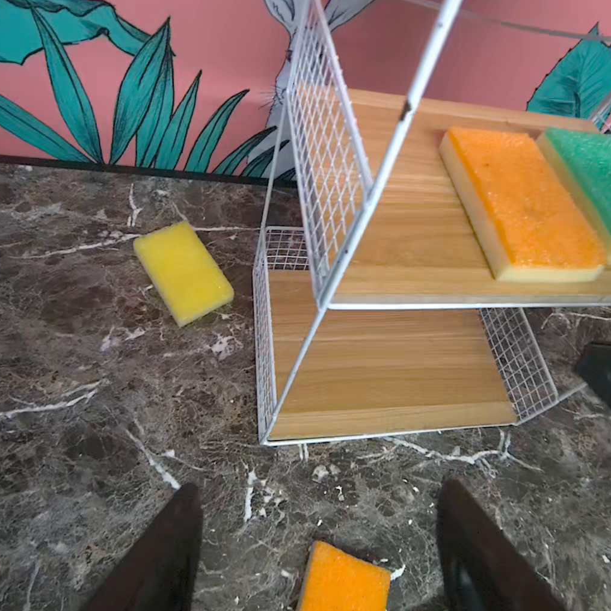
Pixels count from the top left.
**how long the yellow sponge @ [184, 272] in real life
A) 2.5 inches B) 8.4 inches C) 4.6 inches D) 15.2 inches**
C

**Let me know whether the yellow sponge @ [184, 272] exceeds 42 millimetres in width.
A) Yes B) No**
A

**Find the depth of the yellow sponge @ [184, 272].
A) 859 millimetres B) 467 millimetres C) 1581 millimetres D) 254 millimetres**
B

